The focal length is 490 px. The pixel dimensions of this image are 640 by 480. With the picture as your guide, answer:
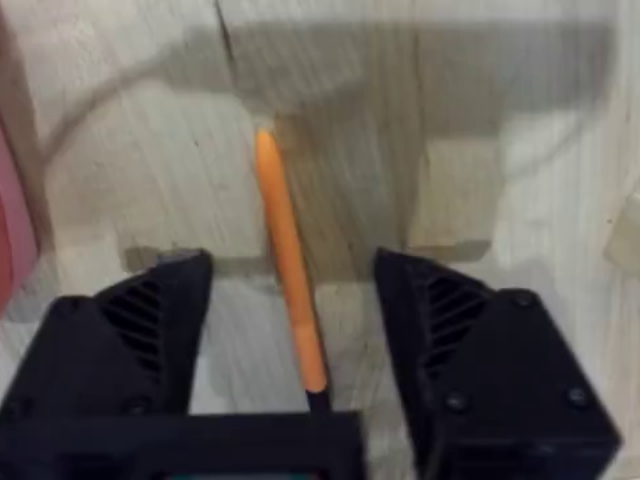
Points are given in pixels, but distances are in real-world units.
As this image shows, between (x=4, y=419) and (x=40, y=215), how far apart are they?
0.115 meters

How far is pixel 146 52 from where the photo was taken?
17.2 cm

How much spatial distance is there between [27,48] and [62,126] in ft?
0.094

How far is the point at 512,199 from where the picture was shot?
0.666 feet

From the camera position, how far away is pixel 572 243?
8.34 inches

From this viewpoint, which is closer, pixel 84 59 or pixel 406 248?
pixel 84 59

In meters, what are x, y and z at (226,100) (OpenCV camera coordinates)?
(-0.035, -0.052, 0.181)

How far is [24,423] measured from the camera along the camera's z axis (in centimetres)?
9.7

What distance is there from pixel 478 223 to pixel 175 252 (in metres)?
0.126

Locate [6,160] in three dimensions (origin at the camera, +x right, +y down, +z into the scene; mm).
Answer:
(-115, -29, 171)

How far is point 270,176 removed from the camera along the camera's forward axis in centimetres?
18.5

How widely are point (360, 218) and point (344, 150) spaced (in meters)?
0.029

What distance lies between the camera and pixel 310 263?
208 mm

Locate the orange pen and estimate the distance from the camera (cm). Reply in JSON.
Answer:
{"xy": [290, 254], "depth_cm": 19.7}

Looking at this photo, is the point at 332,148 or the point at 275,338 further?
the point at 275,338

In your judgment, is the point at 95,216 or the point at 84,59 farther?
the point at 95,216

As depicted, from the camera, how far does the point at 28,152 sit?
18.3cm

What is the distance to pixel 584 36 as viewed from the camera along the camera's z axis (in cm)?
18.1
